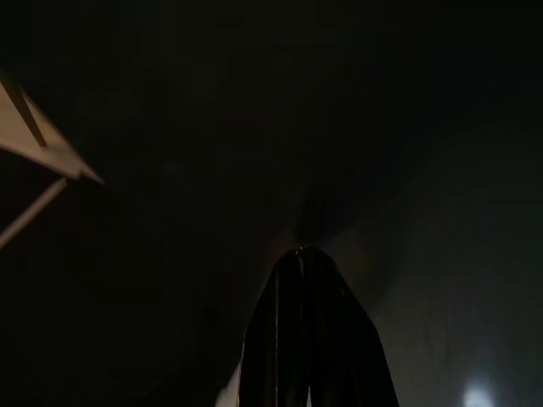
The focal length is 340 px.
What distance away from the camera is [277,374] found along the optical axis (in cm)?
6.4

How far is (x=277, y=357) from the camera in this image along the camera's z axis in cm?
6.6
